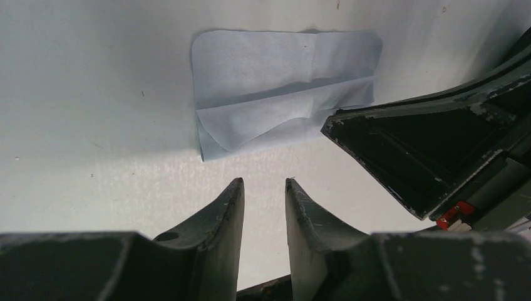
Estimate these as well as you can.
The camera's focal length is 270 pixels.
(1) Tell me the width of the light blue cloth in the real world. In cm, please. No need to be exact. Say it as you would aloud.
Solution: seven centimetres
